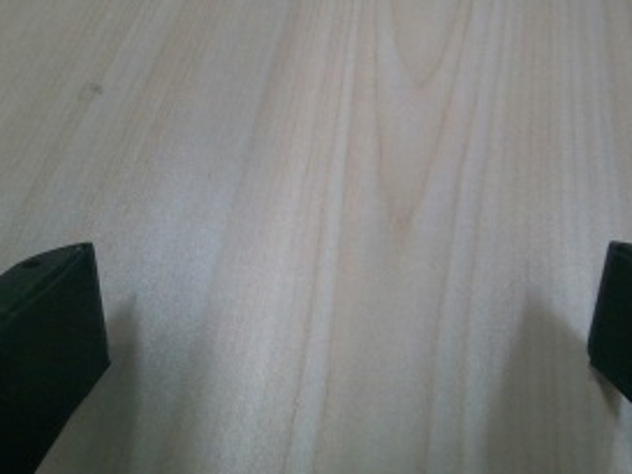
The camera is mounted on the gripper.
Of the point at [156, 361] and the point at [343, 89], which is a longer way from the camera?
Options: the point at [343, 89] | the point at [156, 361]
the point at [343, 89]
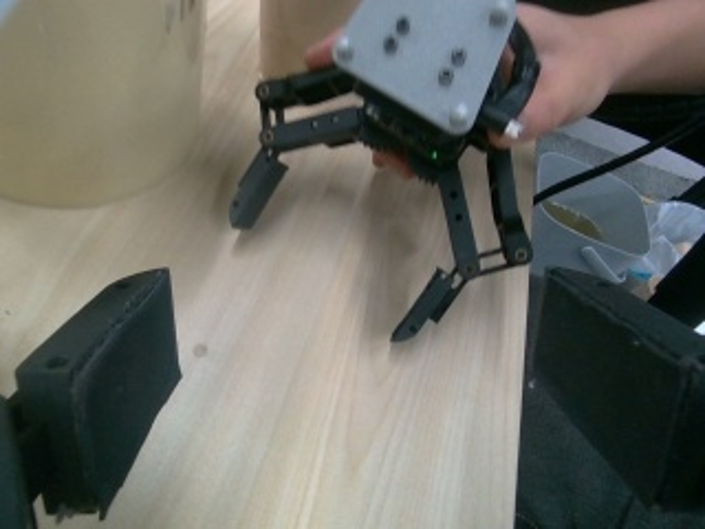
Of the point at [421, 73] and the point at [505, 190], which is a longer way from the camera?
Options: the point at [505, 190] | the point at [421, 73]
the point at [505, 190]
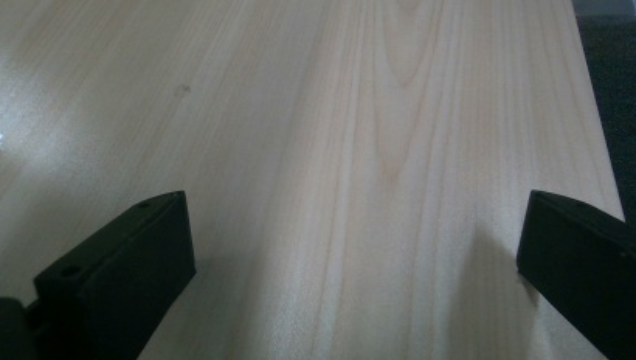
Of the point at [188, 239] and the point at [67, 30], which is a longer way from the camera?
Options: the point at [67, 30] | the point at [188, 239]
the point at [67, 30]
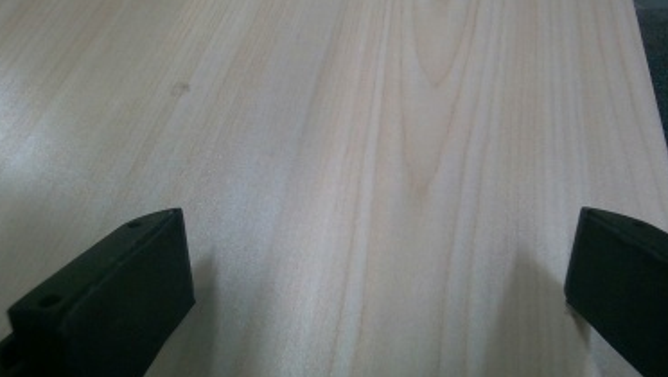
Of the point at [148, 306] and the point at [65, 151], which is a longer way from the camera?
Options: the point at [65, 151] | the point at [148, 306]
the point at [65, 151]
